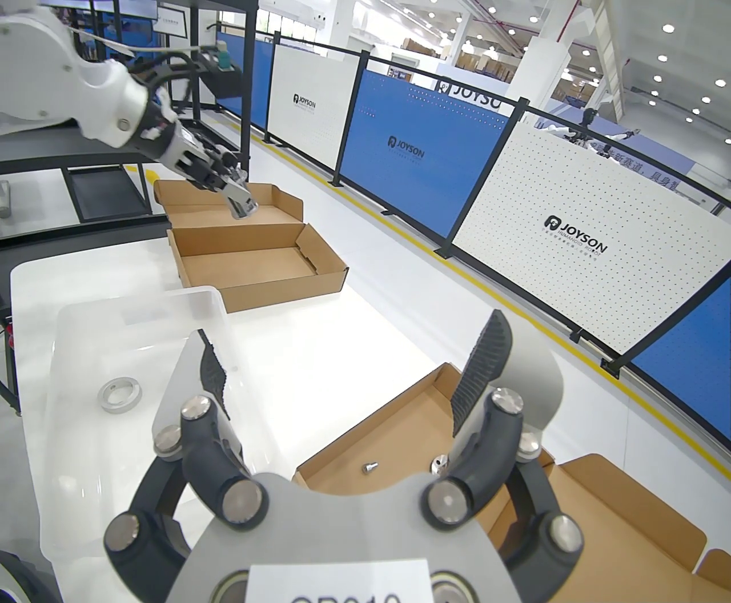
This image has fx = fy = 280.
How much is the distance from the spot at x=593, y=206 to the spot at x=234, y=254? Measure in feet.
About 5.5 feet.
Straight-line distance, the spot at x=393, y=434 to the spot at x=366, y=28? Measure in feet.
About 18.2 feet.
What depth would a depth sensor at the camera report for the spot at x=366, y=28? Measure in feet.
About 12.9 feet.
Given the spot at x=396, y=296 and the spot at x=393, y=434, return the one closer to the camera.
The spot at x=393, y=434.
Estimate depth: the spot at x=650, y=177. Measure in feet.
About 4.0 feet.
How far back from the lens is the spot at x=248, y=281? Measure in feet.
About 1.8 feet.
